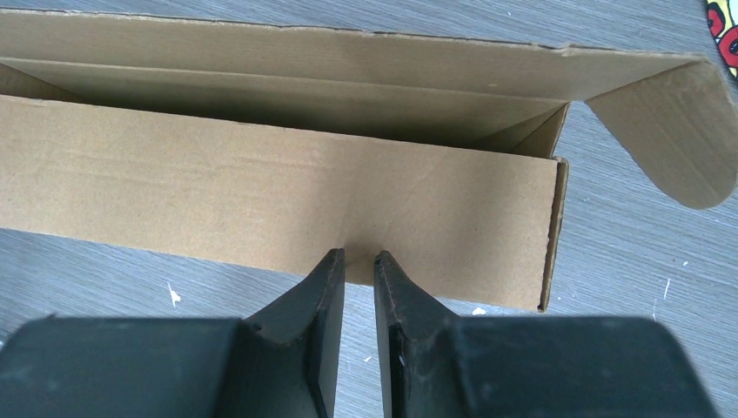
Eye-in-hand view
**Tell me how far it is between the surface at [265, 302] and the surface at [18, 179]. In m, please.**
Somewhere around 0.216 metres.

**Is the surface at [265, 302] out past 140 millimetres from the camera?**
Yes.

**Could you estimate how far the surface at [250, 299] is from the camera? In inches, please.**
13.7 inches from the camera.

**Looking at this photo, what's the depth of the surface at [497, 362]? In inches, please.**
I'd estimate 1.2 inches.

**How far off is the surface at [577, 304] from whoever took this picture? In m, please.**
I'd say 0.316 metres.

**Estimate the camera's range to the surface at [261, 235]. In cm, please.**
Roughly 15.5 centimetres.

